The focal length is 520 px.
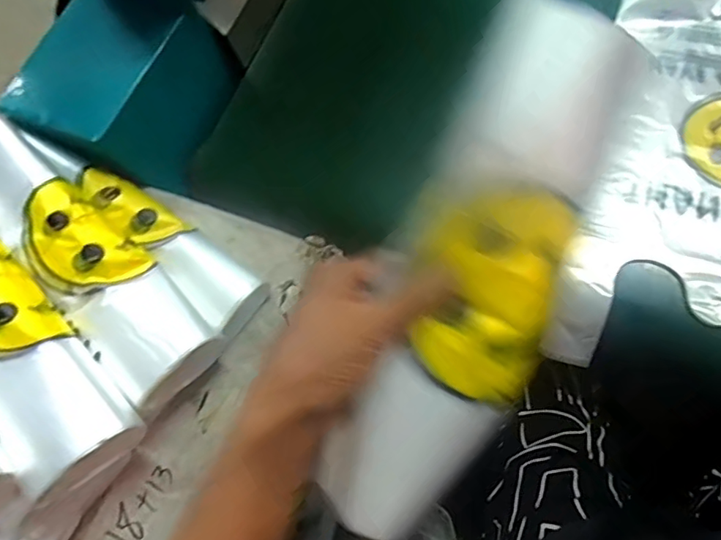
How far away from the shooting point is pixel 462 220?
273 mm

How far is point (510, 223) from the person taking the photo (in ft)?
0.888

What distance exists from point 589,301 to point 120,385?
1.331 feet

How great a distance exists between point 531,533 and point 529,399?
0.143m

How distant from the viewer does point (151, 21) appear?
1.848 feet

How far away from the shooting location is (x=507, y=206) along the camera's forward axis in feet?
0.886

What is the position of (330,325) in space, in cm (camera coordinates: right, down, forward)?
(-1.3, 3.0, 28.1)

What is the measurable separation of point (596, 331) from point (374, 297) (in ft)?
0.934

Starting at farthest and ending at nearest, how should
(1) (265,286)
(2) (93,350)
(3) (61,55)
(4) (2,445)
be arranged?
(3) (61,55)
(1) (265,286)
(2) (93,350)
(4) (2,445)

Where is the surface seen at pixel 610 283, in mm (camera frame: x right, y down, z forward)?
(239, 13, 461)

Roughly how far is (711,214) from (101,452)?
1.841ft

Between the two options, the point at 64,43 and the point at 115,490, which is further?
the point at 64,43

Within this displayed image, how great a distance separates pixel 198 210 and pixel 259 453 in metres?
0.359

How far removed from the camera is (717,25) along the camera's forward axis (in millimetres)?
509

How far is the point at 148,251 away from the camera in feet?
1.674

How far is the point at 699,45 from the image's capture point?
515mm

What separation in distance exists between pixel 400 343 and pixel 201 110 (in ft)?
1.431

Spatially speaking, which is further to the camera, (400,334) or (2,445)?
(2,445)

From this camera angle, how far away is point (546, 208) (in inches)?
10.61

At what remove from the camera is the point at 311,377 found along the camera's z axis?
0.271 metres

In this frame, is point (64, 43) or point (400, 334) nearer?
point (400, 334)

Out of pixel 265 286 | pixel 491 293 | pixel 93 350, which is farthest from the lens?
pixel 265 286

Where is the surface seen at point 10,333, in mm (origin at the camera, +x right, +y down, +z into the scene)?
(-252, 50, 442)
